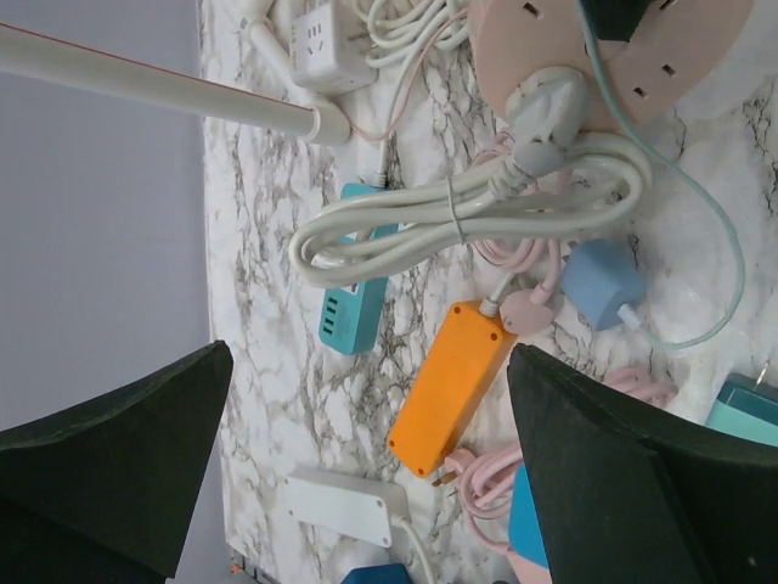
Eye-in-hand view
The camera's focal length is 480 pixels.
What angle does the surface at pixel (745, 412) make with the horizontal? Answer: 4°
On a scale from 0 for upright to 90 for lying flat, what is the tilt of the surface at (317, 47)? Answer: 89°
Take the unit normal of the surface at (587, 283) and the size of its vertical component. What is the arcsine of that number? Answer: 79°
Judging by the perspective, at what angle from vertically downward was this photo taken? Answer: 40°
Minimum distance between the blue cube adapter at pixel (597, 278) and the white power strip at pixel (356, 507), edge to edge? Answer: 255 mm
